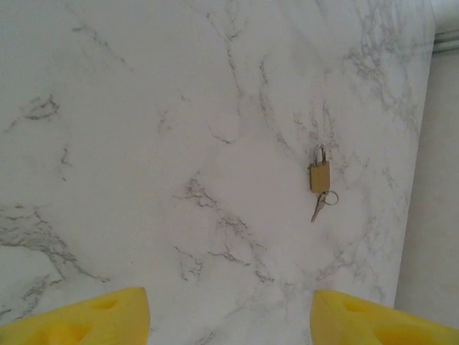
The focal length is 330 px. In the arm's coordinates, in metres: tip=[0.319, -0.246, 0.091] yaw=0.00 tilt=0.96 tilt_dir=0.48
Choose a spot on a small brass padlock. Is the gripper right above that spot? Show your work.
Small brass padlock: pixel (321, 178)
Where the gripper would land: (87, 254)
Offset right in the picture ≈ 0.214 m
Offset up in the picture ≈ 0.027 m
Picture right, in the arm's axes = (cos(yaw), sin(yaw)) = (cos(0.00), sin(0.00)) = (1.000, 0.000)
Picture up, in the arm's axes = (-sin(yaw), cos(yaw)) = (0.000, 1.000)
Move = offset right × picture right + offset up × picture up = 0.214 × (1.000, 0.000) + 0.027 × (0.000, 1.000) = (0.214, 0.027) m
New position = tip + move = (0.319, -0.246) + (0.214, 0.027) = (0.533, -0.219) m
Distance to move = √(0.214² + 0.027²) = 0.216 m
Lined up (within 0.02 m)? 0.216 ≥ 0.02, so no
